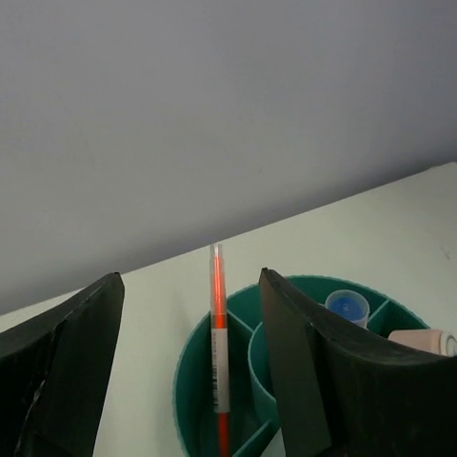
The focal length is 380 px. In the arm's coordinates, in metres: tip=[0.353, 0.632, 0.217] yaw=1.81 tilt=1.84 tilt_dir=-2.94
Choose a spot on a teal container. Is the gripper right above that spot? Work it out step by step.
Teal container: pixel (196, 421)
Where the gripper would land: (220, 420)
Error right in the image ≈ -0.014 m
Error up in the image ≈ 0.005 m
Image right, in the arm's axes = (cos(yaw), sin(yaw)) = (cos(1.81), sin(1.81)) = (-0.237, 0.972)
Image up, in the arm's axes = (-sin(yaw), cos(yaw)) = (-0.972, -0.237)
Move = error right × image right + error up × image up = -0.014 × (-0.237, 0.972) + 0.005 × (-0.972, -0.237) = (-0.002, -0.015) m
New position = tip + move = (0.353, 0.632) + (-0.002, -0.015) = (0.351, 0.617) m
Length of the move = √((-0.002)² + (-0.015)²) = 0.015 m
Lined up (within 0.02 m)? 0.015 < 0.02, so yes
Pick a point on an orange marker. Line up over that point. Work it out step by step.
Orange marker: pixel (217, 275)
Where the gripper would land: (220, 420)
Error right in the image ≈ 0.006 m
Error up in the image ≈ 0.071 m
Image right, in the arm's axes = (cos(yaw), sin(yaw)) = (cos(1.81), sin(1.81)) = (-0.237, 0.972)
Image up, in the arm's axes = (-sin(yaw), cos(yaw)) = (-0.972, -0.237)
Move = error right × image right + error up × image up = 0.006 × (-0.237, 0.972) + 0.071 × (-0.972, -0.237) = (-0.070, -0.011) m
New position = tip + move = (0.353, 0.632) + (-0.070, -0.011) = (0.283, 0.621) m
Length of the move = √((-0.070)² + (-0.011)²) = 0.071 m
Lined up to begin with (within 0.02 m)? 0.071 ≥ 0.02, so no
